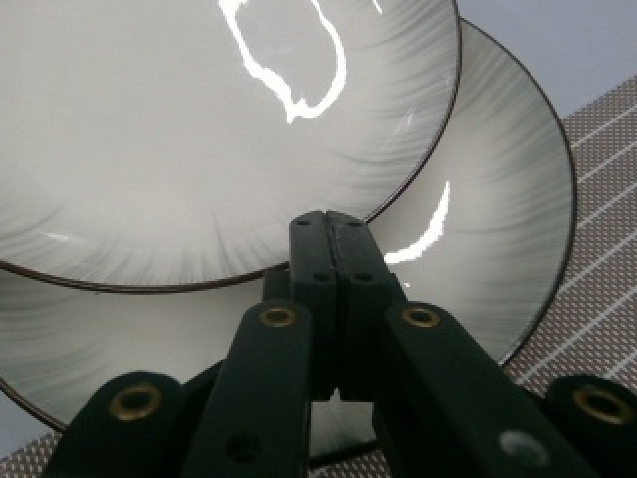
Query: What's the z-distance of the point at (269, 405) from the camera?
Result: Judging by eye, the point at (269, 405) is 5.3 cm from the camera.
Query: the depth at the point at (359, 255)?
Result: Judging by eye, the point at (359, 255) is 8.6 cm from the camera.
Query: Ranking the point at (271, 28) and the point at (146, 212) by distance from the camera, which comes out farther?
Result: Given the point at (271, 28) and the point at (146, 212), the farther one from the lens is the point at (271, 28).
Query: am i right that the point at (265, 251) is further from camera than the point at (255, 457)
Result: Yes
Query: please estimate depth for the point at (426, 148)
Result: The depth of the point at (426, 148) is 14.1 cm.
